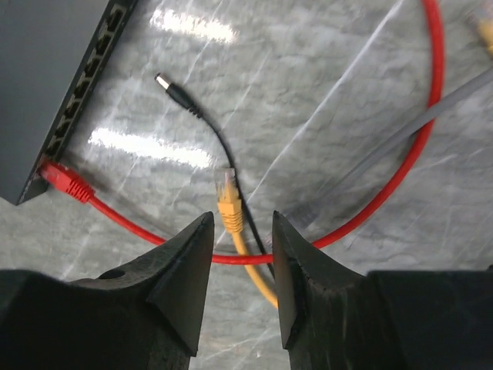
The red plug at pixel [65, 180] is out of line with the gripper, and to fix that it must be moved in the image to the right.
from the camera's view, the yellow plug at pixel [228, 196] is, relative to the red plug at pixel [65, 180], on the right.
